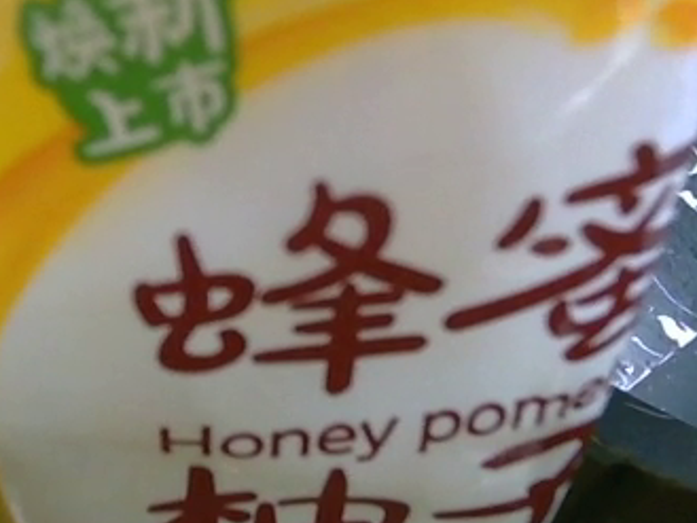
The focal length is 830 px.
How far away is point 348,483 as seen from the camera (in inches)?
2.63

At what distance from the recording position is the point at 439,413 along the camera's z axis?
0.065m

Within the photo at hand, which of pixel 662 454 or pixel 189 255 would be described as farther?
pixel 662 454

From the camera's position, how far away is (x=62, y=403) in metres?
0.061

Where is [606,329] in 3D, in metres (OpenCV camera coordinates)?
(0.019, 0.005, 0.065)

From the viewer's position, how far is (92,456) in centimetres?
6.4

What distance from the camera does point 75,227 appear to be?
0.053m

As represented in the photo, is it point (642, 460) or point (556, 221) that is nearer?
point (556, 221)

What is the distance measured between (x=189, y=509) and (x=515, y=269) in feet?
0.105

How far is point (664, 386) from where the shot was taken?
0.309m

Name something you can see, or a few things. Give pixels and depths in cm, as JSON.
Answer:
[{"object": "orange juice bottle", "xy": [282, 106], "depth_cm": 5.1}]

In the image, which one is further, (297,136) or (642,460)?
(642,460)

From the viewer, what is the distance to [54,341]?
2.30 inches

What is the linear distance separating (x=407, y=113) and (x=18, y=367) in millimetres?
34

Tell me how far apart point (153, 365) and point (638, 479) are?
0.043 meters

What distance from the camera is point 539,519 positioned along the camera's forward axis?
3.11 inches

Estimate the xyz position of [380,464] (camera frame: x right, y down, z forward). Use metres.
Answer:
(0.002, 0.016, 0.066)

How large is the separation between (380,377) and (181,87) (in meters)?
0.026
